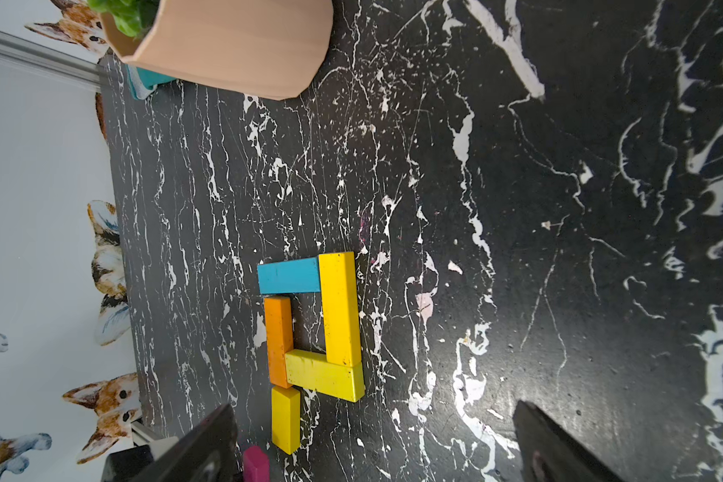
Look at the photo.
| the magenta-pink block at pixel <255, 460> distance from lens | 287 mm |
| the teal block at pixel <289, 276> distance from lens | 276 mm |
| the orange block at pixel <277, 304> distance from lens | 290 mm |
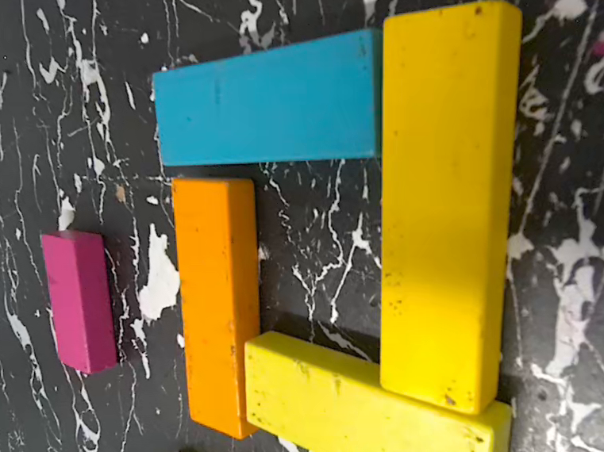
| the orange block at pixel <211, 204> distance from lens | 177 mm |
| the teal-blue wooden block at pixel <285, 102> distance from lens | 150 mm |
| the magenta-pink block at pixel <74, 250> distance from lens | 236 mm |
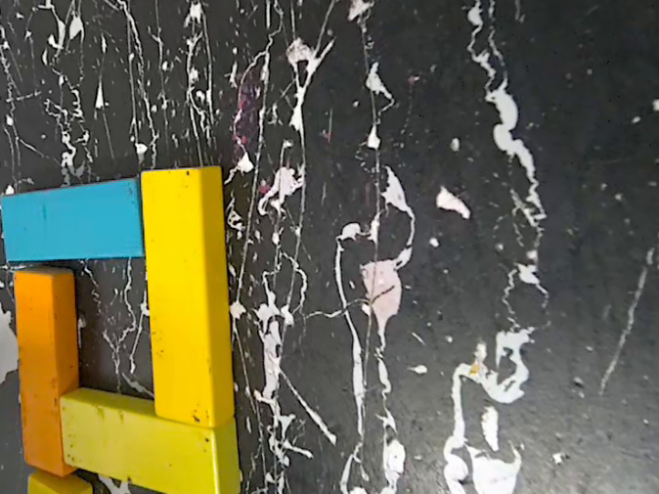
| the yellow block at pixel <179, 460> distance from lens | 254 mm |
| the teal block at pixel <88, 219> distance from lens | 275 mm |
| the orange block at pixel <42, 285> distance from lens | 296 mm |
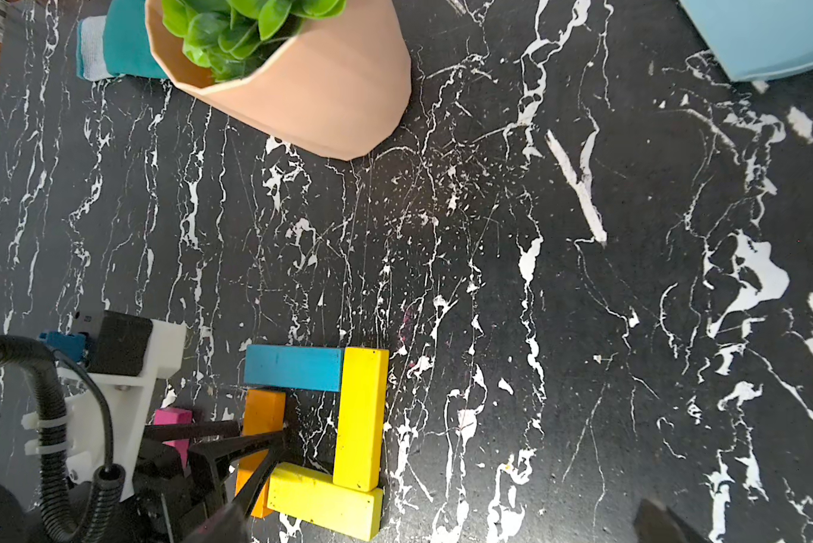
| the orange block at pixel <265, 402> distance from lens | 311 mm |
| the yellow block at pixel <364, 362> distance from lens | 284 mm |
| the teal block at pixel <289, 368> distance from lens | 307 mm |
